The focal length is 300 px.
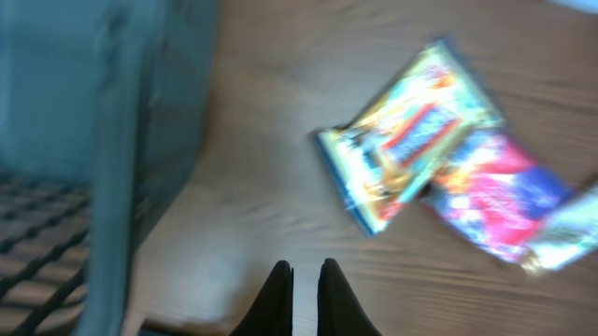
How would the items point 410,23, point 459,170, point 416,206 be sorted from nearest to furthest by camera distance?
point 459,170 → point 410,23 → point 416,206

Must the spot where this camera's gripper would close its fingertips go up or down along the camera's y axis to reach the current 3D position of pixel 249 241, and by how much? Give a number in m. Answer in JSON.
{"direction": "down", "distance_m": 0.063}

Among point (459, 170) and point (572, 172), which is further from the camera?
point (572, 172)

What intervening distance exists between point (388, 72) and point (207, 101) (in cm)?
23.0

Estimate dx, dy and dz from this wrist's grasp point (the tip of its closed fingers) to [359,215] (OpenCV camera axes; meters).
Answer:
(0.071, 0.021, 0.264)

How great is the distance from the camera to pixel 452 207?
1.179 ft

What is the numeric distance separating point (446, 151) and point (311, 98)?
0.170m

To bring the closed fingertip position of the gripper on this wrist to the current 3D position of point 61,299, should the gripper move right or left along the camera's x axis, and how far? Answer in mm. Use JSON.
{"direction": "left", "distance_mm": 138}

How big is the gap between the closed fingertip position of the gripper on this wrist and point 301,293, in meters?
0.355

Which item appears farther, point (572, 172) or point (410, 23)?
point (572, 172)

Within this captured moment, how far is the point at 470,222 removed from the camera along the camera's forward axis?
0.362 metres

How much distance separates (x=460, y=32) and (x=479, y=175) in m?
0.186

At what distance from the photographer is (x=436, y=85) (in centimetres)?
35.7

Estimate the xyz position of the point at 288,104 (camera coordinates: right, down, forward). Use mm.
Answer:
(-15, -82, 383)

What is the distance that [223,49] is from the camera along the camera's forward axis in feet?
1.212

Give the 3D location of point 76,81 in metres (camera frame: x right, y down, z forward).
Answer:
(-0.253, -0.099, 0.339)

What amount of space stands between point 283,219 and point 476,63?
323mm

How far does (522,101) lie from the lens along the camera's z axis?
1.316 feet

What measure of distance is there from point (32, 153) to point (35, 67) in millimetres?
97

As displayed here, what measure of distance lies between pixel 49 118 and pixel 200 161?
0.565 feet

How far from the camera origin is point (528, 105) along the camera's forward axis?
15.85 inches

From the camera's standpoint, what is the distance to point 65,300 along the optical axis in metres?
0.175

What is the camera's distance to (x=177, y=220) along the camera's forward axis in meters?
0.396

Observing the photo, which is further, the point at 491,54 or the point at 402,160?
the point at 491,54

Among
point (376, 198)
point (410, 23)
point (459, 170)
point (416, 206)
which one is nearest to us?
point (459, 170)

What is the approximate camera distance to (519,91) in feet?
1.310

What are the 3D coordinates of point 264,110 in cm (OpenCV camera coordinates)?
(-4.4, -7.3, 38.3)
